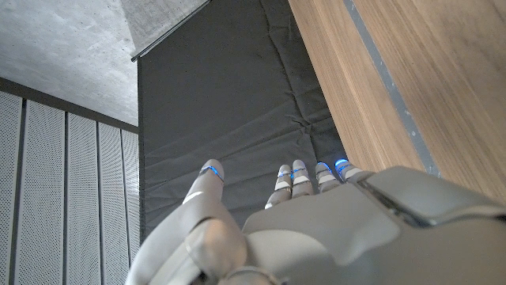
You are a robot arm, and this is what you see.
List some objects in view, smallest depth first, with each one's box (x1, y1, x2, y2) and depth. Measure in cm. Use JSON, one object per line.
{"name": "wooden panel", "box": [289, 0, 424, 171], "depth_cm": 28.4}
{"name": "black fabric curtain", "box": [138, 0, 346, 237], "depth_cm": 72.3}
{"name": "white perforated panel", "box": [66, 114, 100, 284], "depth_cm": 116.9}
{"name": "white perforated panel", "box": [99, 124, 129, 284], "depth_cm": 135.0}
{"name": "white perforated panel", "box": [121, 131, 140, 261], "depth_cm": 177.5}

